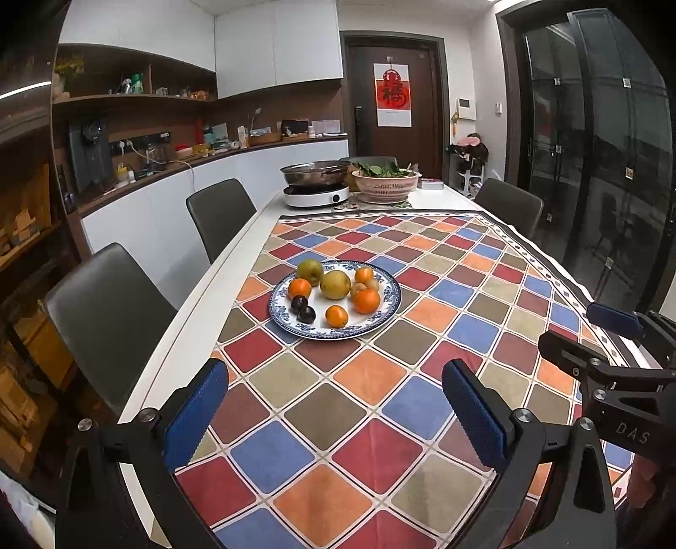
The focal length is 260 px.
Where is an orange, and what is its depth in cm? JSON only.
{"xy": [367, 302], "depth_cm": 37.8}
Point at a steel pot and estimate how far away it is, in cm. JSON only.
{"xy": [327, 172], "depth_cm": 79.1}
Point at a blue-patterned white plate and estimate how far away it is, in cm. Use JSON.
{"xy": [360, 324], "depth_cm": 36.3}
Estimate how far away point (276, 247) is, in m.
0.630
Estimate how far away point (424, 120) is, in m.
2.005
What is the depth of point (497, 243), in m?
0.583
